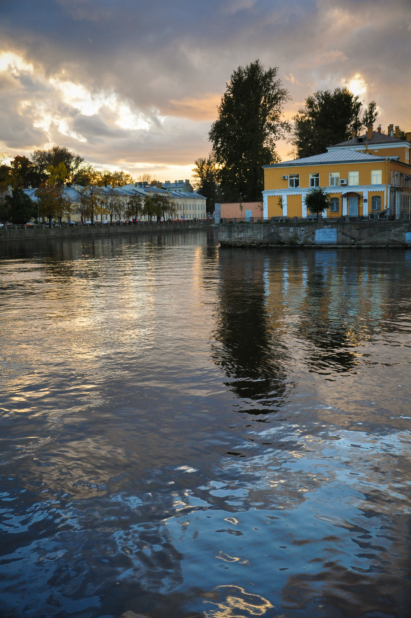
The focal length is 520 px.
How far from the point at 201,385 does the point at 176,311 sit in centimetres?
572

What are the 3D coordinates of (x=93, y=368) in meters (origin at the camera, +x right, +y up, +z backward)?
(-1.62, -0.87, -7.49)

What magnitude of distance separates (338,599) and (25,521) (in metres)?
2.22

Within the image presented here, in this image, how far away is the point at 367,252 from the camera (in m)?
33.9

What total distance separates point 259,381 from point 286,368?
753 mm

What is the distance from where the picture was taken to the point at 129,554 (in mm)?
3389

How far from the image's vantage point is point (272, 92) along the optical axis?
65840mm

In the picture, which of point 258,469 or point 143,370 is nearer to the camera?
point 258,469

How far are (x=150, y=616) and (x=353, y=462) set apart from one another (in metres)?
2.33

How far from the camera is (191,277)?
66.6 ft

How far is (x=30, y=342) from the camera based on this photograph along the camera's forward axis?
925 cm

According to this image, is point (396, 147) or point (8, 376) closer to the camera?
point (8, 376)

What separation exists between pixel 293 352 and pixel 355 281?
33.0ft

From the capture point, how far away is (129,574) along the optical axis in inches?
127

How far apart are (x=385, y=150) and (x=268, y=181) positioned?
55.8ft

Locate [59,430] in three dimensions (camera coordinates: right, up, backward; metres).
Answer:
(-1.51, -1.26, -5.33)

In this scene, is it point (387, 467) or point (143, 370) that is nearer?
point (387, 467)

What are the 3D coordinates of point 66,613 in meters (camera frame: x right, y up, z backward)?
(-0.79, -1.73, -2.94)

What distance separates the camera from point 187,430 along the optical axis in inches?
206

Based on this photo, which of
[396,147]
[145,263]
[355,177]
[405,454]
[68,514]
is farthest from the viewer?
[396,147]

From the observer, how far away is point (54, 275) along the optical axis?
855 inches

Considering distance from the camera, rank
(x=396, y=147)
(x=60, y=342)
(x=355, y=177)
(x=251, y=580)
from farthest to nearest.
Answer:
(x=396, y=147), (x=355, y=177), (x=60, y=342), (x=251, y=580)

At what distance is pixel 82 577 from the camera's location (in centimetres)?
321
